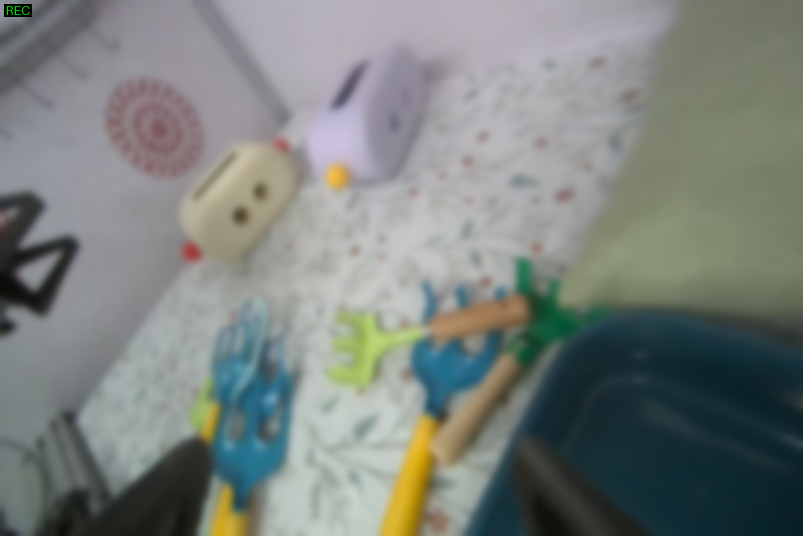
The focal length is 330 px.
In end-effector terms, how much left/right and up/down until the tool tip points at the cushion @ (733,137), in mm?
right by 188 mm, then up by 71 mm
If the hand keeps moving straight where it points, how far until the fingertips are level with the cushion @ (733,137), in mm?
117 mm
